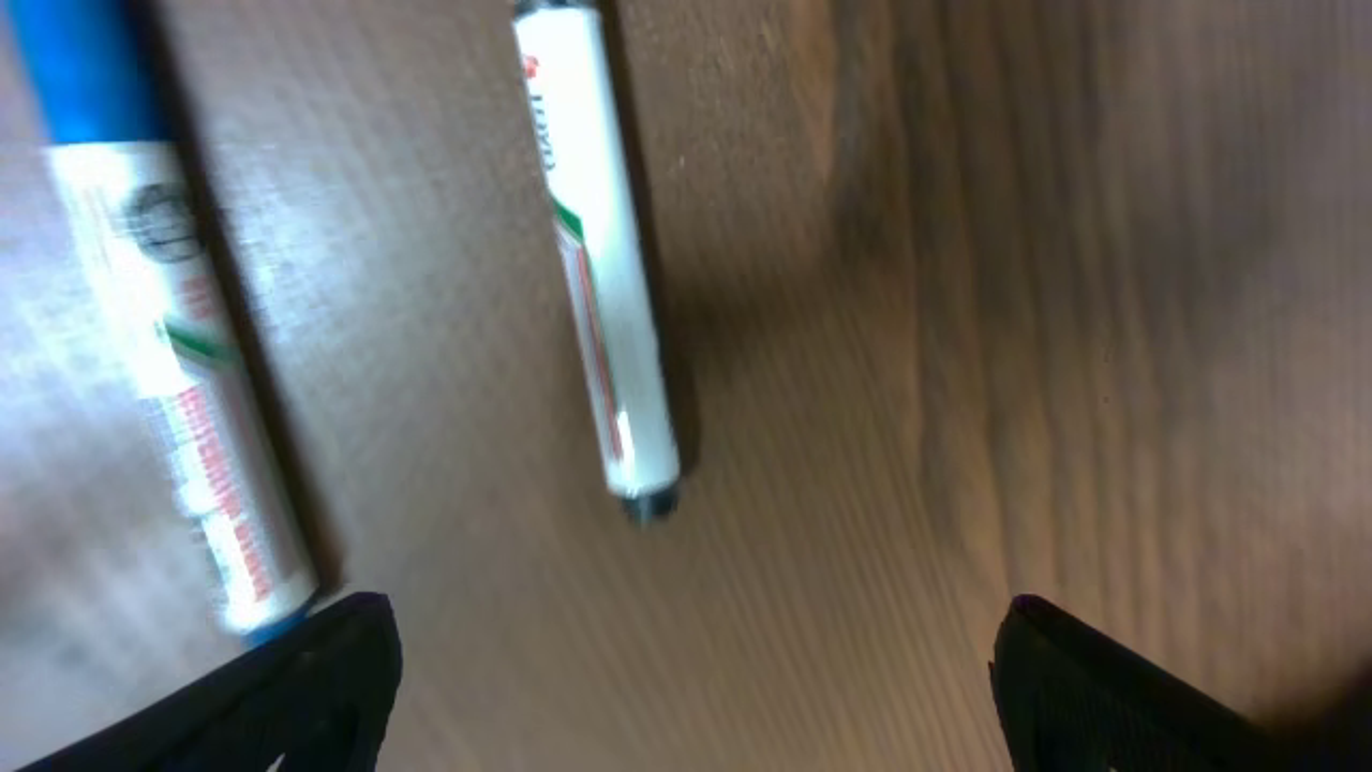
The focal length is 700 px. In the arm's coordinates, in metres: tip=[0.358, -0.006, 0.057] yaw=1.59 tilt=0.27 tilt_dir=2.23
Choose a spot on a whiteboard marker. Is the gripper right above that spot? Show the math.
Whiteboard marker: pixel (627, 387)
Spot straight below the gripper: (632, 480)
Gap right in the picture ~ 0.000 m
Gap up in the picture ~ 0.019 m
Picture right, in the arm's axes = (cos(yaw), sin(yaw)) = (cos(1.59), sin(1.59)) = (-0.019, 1.000)
Picture up, in the arm's axes = (-sin(yaw), cos(yaw)) = (-1.000, -0.019)
Move = gap right * picture right + gap up * picture up = 0.000 * (-0.019, 1.000) + 0.019 * (-1.000, -0.019) = (-0.019, 0.000) m
New position = tip + move = (0.358, -0.006) + (-0.019, 0.000) = (0.339, -0.006) m
Distance to move = sqrt((-0.019)**2 + 0.000**2) = 0.019 m
Lined up (within 0.02 m)? 0.019 < 0.02, so yes
